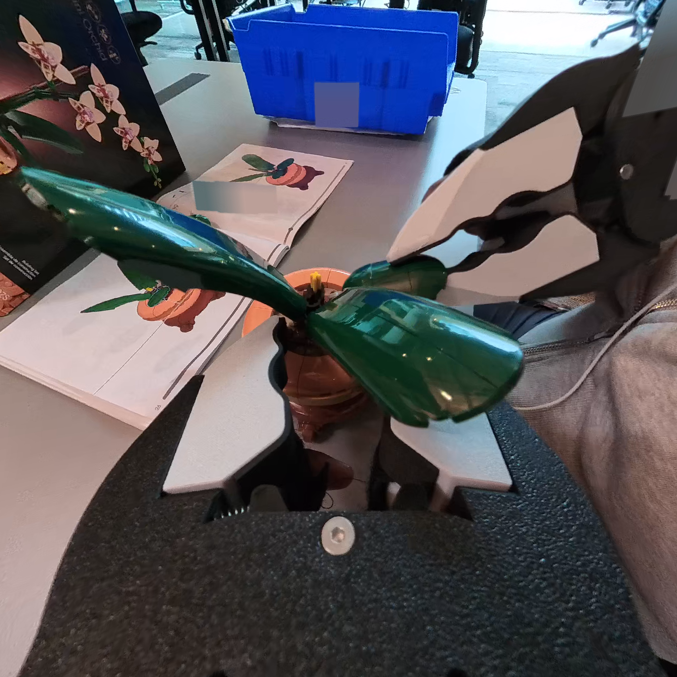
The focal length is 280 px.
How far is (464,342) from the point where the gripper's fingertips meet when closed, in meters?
0.087

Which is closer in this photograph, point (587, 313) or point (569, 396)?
point (569, 396)

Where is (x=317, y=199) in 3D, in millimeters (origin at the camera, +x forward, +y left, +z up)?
(340, 26, 167)

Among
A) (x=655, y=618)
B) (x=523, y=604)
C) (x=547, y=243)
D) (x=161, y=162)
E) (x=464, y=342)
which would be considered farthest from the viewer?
(x=161, y=162)

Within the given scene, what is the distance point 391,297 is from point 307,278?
89mm

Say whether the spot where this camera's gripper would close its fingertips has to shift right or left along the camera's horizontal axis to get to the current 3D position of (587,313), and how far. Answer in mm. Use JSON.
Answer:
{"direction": "right", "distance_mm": 201}

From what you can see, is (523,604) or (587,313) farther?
(587,313)

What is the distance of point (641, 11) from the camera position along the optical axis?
226.4cm

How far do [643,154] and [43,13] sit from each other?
0.405 metres

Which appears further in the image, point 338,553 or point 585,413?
point 585,413

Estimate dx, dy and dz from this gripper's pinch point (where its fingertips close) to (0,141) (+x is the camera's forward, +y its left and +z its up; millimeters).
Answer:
(71, 256, 140)

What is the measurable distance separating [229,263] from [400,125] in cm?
45.4

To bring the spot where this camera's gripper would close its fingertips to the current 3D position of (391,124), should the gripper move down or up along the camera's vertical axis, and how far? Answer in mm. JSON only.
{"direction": "up", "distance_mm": 305}

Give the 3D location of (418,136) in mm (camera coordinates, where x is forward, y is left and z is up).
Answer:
(430, -121, 305)

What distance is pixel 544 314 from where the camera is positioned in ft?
1.076

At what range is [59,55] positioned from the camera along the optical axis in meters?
0.233

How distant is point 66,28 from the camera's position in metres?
0.233

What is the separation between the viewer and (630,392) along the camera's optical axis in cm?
17.2

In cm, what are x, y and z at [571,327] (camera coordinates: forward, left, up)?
(23.5, -19.3, 0.9)

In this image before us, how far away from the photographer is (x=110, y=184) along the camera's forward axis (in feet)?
0.971

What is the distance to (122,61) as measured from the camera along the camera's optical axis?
27.6 centimetres

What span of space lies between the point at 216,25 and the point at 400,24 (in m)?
3.162

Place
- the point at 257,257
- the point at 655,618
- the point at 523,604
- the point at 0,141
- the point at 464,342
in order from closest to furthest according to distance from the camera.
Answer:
the point at 523,604 → the point at 464,342 → the point at 257,257 → the point at 655,618 → the point at 0,141

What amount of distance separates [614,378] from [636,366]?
0.046 ft

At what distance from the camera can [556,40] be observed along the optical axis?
309.5 centimetres

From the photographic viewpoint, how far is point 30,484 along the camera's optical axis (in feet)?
0.562

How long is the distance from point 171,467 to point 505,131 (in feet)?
0.526
